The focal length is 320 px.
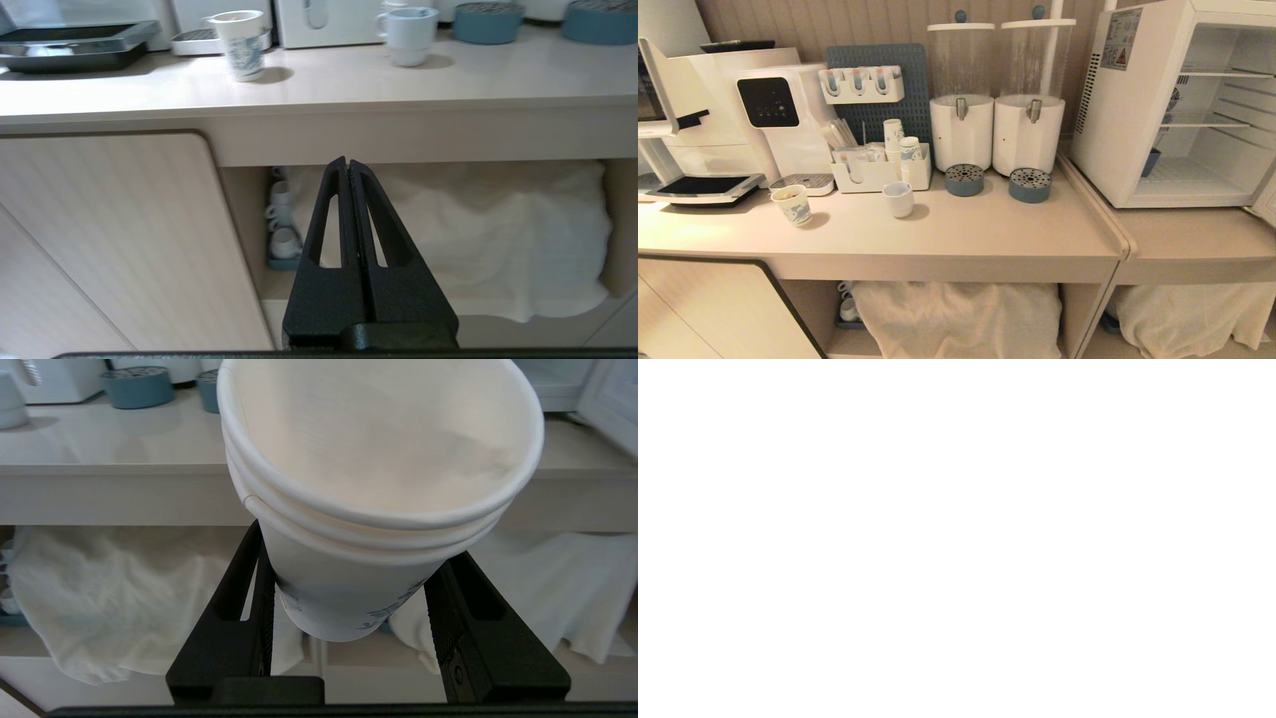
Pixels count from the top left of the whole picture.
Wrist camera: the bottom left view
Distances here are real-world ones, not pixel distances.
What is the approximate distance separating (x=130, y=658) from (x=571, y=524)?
89.9cm

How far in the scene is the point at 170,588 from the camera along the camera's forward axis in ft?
2.333

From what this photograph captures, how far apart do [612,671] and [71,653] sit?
124.6cm

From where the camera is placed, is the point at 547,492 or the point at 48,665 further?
the point at 48,665

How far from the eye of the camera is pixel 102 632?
2.539 feet

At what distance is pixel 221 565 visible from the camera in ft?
2.265

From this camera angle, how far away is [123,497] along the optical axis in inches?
17.95

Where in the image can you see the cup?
(379,509)

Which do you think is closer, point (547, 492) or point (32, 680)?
point (547, 492)

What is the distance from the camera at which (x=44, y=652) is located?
0.765 m

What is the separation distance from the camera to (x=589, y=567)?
0.645 meters

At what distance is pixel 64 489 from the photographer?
451mm

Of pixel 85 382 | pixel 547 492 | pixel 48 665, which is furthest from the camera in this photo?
pixel 48 665

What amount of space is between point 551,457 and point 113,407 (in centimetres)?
73.3

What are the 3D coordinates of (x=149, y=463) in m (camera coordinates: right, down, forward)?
(-0.224, -0.093, 0.420)

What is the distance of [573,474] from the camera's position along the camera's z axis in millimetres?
404

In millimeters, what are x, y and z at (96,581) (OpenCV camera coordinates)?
(-515, 106, 735)

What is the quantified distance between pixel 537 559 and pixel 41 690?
4.141ft
